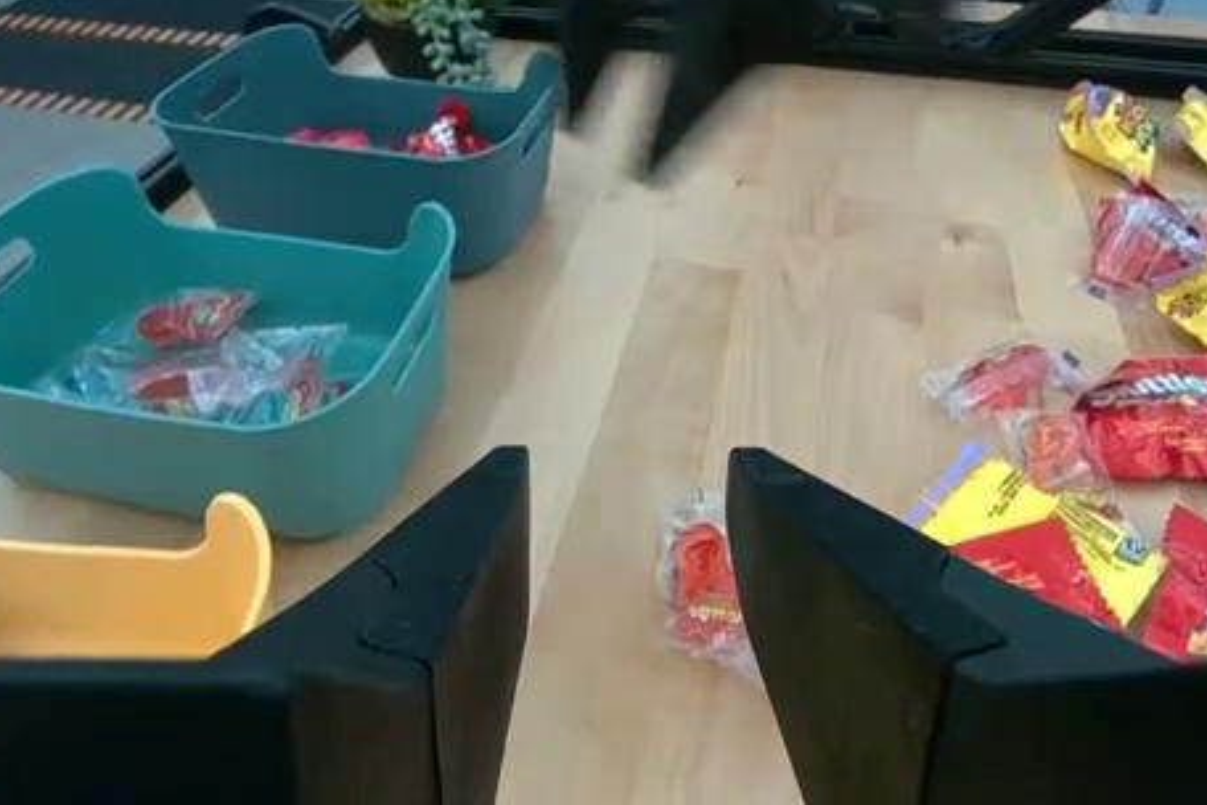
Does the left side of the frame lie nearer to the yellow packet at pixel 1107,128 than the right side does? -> no
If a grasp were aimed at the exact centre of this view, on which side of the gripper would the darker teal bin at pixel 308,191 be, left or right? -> left
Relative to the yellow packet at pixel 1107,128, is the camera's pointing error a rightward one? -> no
